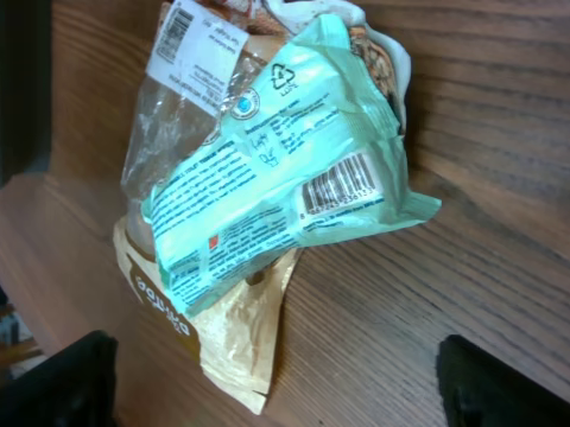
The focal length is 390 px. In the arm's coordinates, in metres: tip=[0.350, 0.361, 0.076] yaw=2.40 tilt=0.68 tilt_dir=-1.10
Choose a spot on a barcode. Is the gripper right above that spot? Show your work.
Barcode: at (343, 184)
Spot straight below the gripper: (408, 263)
Error right in the picture ~ -0.010 m
Error up in the picture ~ 0.037 m
Picture right, in the arm's axes = (cos(yaw), sin(yaw)) = (cos(2.40), sin(2.40)) = (-0.737, 0.675)
Picture up, in the arm's axes = (-sin(yaw), cos(yaw)) = (-0.675, -0.737)
Move = error right * picture right + error up * picture up = -0.010 * (-0.737, 0.675) + 0.037 * (-0.675, -0.737) = (-0.018, -0.034) m
New position = tip + move = (0.350, 0.361) + (-0.018, -0.034) = (0.332, 0.327) m
Distance to move = sqrt((-0.018)**2 + (-0.034)**2) = 0.038 m
Lined up (within 0.02 m)? 0.038 >= 0.02, so no
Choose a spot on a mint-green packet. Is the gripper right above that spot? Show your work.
Mint-green packet: at (291, 182)
Spot straight below the gripper: (408, 263)
Error right in the picture ~ -0.032 m
Error up in the picture ~ 0.035 m
Picture right, in the arm's axes = (cos(yaw), sin(yaw)) = (cos(2.40), sin(2.40)) = (-0.737, 0.675)
Picture up, in the arm's axes = (-sin(yaw), cos(yaw)) = (-0.675, -0.737)
Move = error right * picture right + error up * picture up = -0.032 * (-0.737, 0.675) + 0.035 * (-0.675, -0.737) = (0.000, -0.047) m
New position = tip + move = (0.350, 0.361) + (0.000, -0.047) = (0.350, 0.314) m
Distance to move = sqrt(0.000**2 + (-0.047)**2) = 0.047 m
Lined up (within 0.02 m)? 0.047 >= 0.02, so no
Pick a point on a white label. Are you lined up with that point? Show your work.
White label: at (201, 42)
Spot straight below the gripper: (408, 263)
Error right in the picture ~ -0.087 m
Error up in the picture ~ 0.092 m
Picture right, in the arm's axes = (cos(yaw), sin(yaw)) = (cos(2.40), sin(2.40)) = (-0.737, 0.675)
Picture up, in the arm's axes = (-sin(yaw), cos(yaw)) = (-0.675, -0.737)
Move = error right * picture right + error up * picture up = -0.087 * (-0.737, 0.675) + 0.092 * (-0.675, -0.737) = (0.002, -0.127) m
New position = tip + move = (0.350, 0.361) + (0.002, -0.127) = (0.352, 0.234) m
Distance to move = sqrt(0.002**2 + (-0.127)**2) = 0.127 m
Lined up (within 0.02 m)? 0.127 >= 0.02, so no
